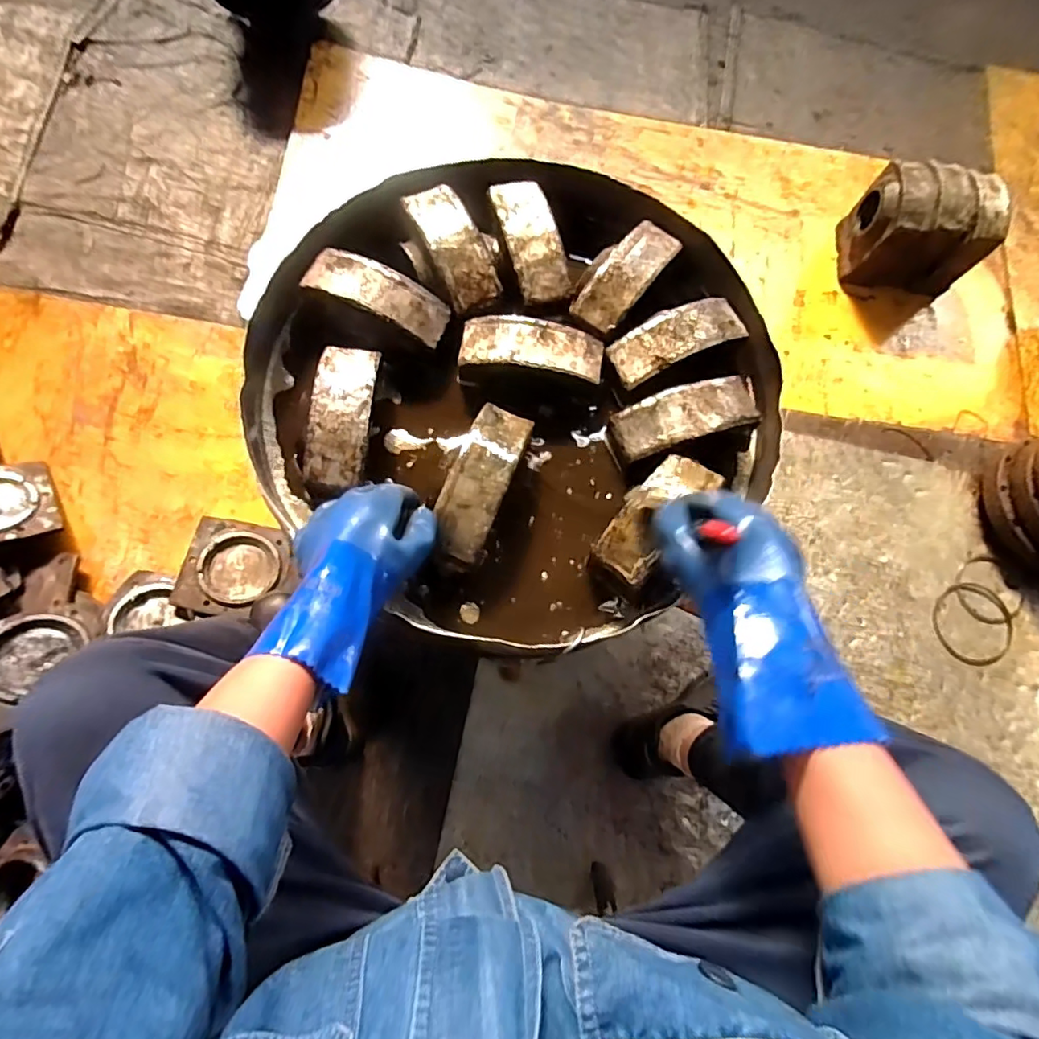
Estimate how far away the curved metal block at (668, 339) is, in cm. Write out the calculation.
Endpoints: (613, 366), (734, 310)
True span ~ 15.5 cm
Span in the image = sqrt((734 - 613)**2 + (366 - 310)**2) = 133 px
Focal length ~ 550 px
Depth = focal length * true span / span in the image = 550 * 15.5 / 133 = 64.1 cm
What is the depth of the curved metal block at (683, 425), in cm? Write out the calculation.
Endpoints: (612, 438), (752, 393)
True span ~ 16.7 cm
Span in the image = sqrt((752 - 612)**2 + (438 - 393)**2) = 147 px
Depth = focal length * true span / span in the image = 550 * 16.7 / 147 = 62.5 cm
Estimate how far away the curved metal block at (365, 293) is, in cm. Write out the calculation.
Endpoints: (313, 262), (442, 336)
True span ~ 17.0 cm
Span in the image = sqrt((442 - 313)**2 + (336 - 262)**2) = 149 px
Depth = focal length * true span / span in the image = 550 * 17.0 / 149 = 62.8 cm
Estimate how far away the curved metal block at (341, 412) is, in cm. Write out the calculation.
Endpoints: (349, 348), (328, 496)
True span ~ 15.8 cm
Span in the image = sqrt((349 - 328)**2 + (496 - 348)**2) = 149 px
Depth = focal length * true span / span in the image = 550 * 15.8 / 149 = 58.3 cm
